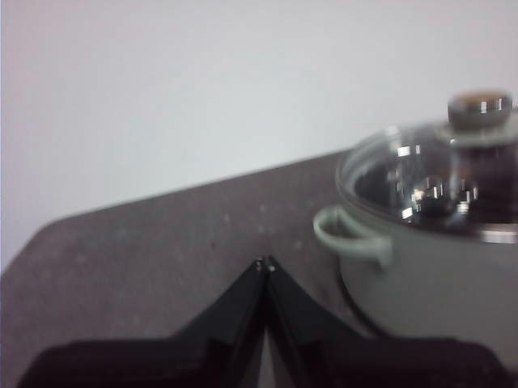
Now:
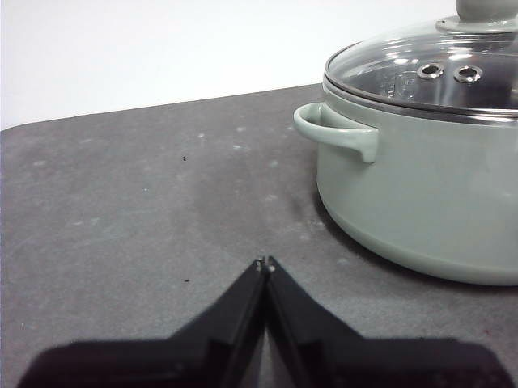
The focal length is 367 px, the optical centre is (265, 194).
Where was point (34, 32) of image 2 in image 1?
[72, 137]
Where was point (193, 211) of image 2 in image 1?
hidden
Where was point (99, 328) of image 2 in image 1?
out of view
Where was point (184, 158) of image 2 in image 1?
[212, 245]
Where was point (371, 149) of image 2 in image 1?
[386, 255]
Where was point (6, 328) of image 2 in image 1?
out of view
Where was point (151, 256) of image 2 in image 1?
hidden
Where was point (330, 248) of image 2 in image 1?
hidden
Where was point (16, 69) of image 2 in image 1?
[57, 169]
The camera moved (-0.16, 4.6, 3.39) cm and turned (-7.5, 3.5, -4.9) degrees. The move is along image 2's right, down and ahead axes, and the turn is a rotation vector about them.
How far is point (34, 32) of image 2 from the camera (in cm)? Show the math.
Same point in image 1: (72, 137)
Lens distortion: small
Corrected for the turn = (72, 137) rotated by (7.5, -3.5, 4.9) degrees = (43, 65)
Disparity in y = 65 − 32 = 33 px
Pixels from centre = 65 − 194 = -129 px
Depth = (focal length × move down − pixels from centre × move ahead) ÷ disparity = (367 × 4.6 − (-129) × 3.39) ÷ 33 = (1688.2 − (-437.31)) ÷ 33 = 2125.51 ÷ 33 = 64.4 cm
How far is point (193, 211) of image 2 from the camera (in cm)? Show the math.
Same point in image 1: hidden, so can't triangulate
Depth ≈ 40.1 cm
